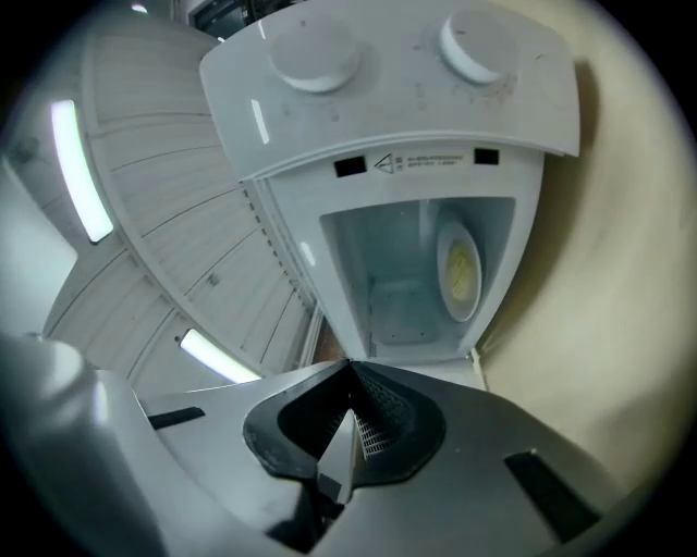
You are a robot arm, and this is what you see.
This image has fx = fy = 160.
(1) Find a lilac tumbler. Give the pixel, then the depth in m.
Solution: no lilac tumbler visible
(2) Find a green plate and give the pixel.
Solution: not found
